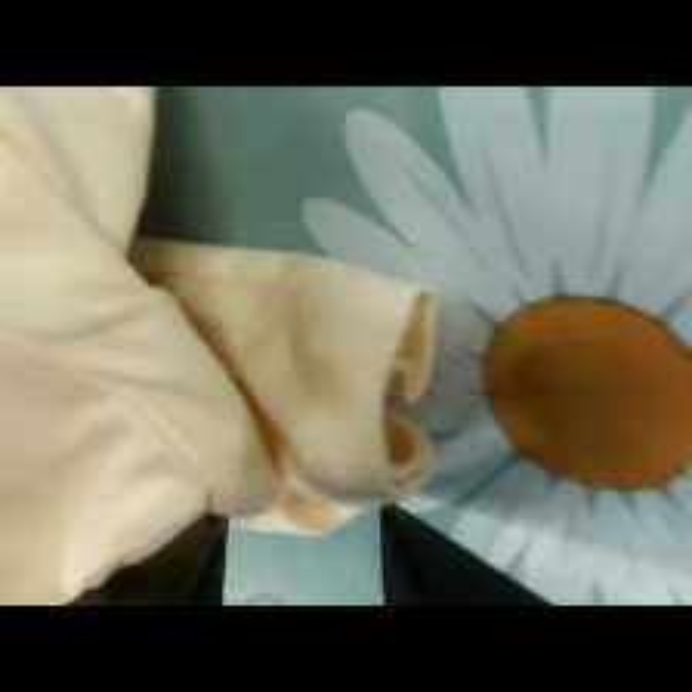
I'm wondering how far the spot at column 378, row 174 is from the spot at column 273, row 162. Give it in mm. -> 23
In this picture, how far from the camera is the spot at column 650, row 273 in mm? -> 107
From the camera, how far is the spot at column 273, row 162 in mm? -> 135
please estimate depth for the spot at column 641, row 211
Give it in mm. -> 102
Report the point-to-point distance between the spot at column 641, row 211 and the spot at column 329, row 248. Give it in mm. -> 57
